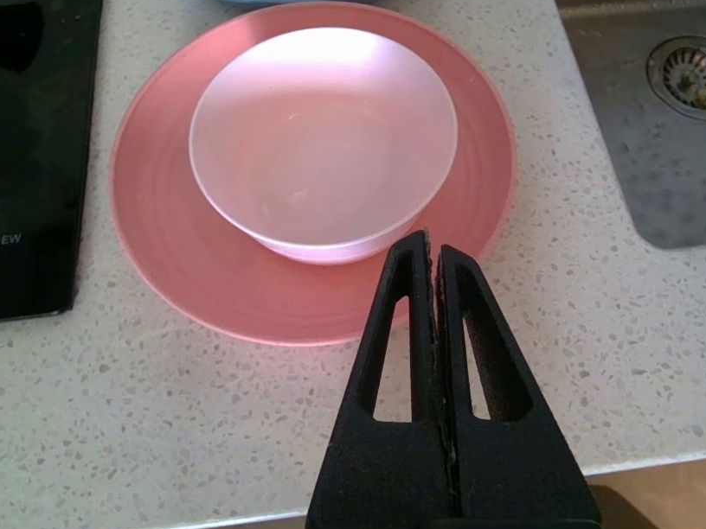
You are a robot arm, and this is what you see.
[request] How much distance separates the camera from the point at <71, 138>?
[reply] Roughly 317 mm
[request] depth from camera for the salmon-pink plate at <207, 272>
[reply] Roughly 257 mm
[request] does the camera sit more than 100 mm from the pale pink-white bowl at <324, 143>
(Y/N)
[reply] Y
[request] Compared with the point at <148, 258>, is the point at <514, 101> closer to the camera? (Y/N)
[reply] N
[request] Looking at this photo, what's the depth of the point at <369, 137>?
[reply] Roughly 281 mm
